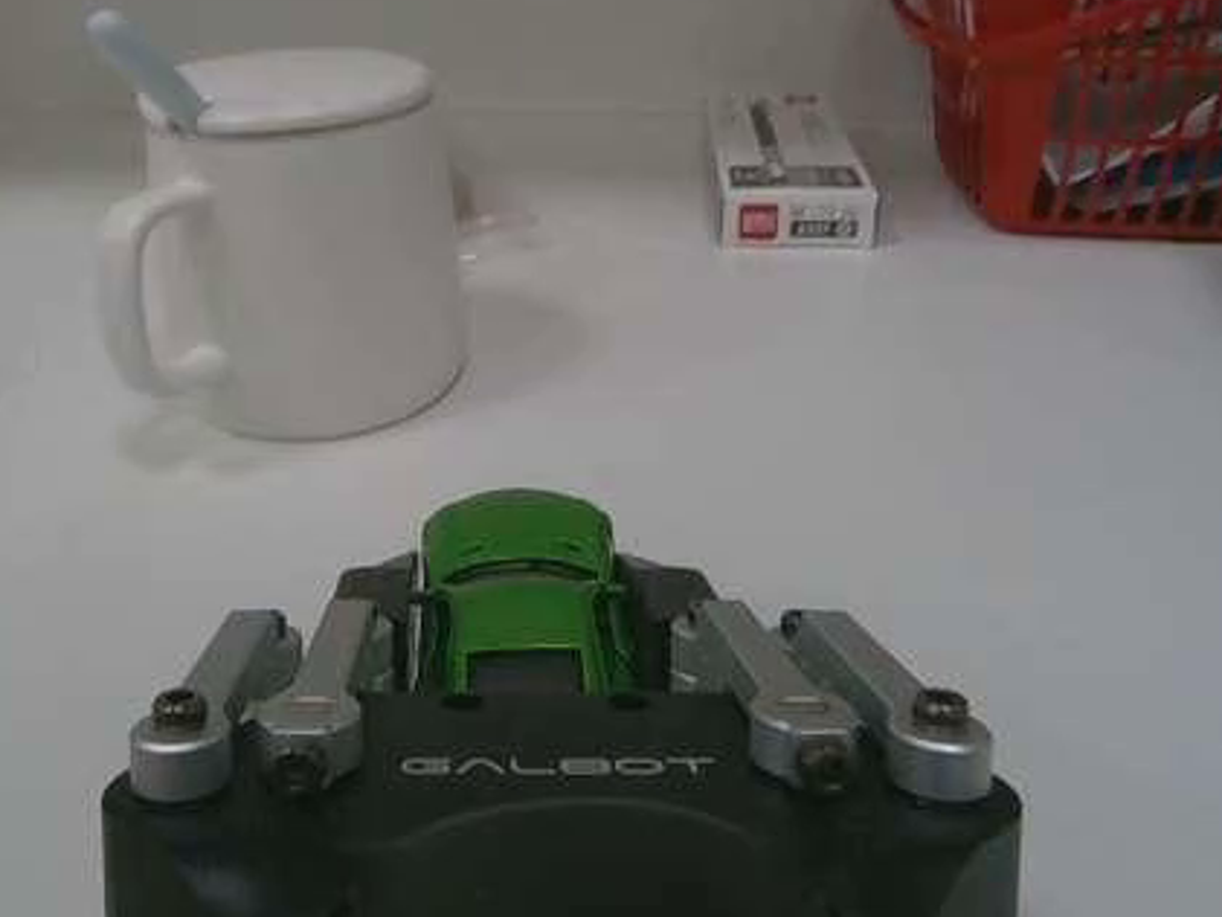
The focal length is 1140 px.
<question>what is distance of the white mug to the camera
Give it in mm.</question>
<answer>It's roughly 312 mm from the lens.</answer>
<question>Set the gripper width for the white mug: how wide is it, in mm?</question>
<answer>101 mm</answer>
